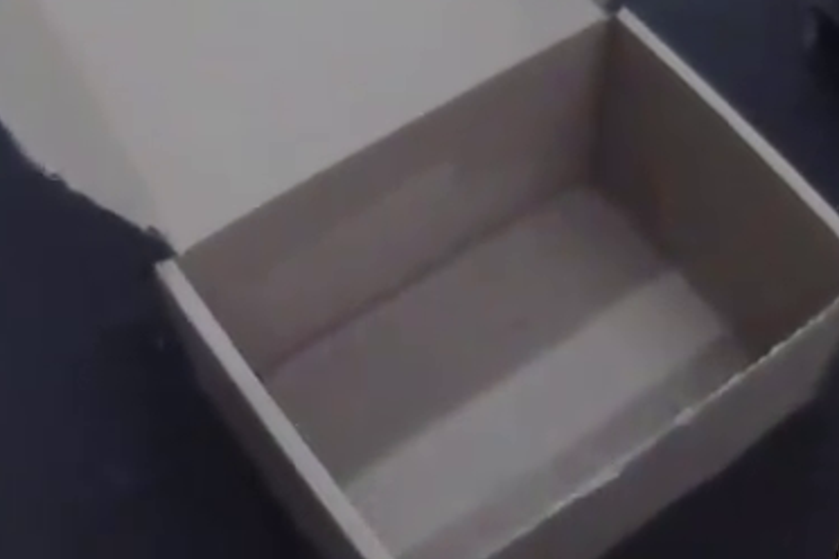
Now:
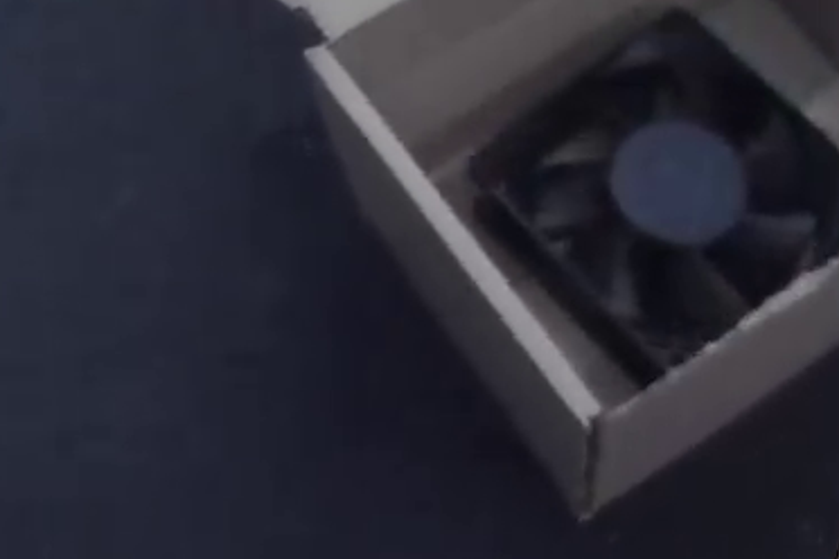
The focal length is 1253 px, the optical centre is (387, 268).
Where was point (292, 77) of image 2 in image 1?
[150, 270]
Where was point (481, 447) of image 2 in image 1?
out of view
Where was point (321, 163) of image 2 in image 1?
[176, 353]
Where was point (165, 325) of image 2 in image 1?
[35, 501]
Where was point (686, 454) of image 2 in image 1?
out of view
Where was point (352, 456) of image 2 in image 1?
out of view
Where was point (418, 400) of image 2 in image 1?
out of view
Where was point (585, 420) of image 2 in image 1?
out of view
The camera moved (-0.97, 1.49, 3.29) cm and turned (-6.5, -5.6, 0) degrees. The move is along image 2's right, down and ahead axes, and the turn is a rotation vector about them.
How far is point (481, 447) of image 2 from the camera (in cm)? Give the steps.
In image 1: out of view, so can't triangulate
Estimated depth ~ 36.4 cm
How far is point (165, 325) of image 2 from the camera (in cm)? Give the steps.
In image 1: (35, 501)
Lens distortion: too large to triangulate
Estimated depth ~ 39.4 cm
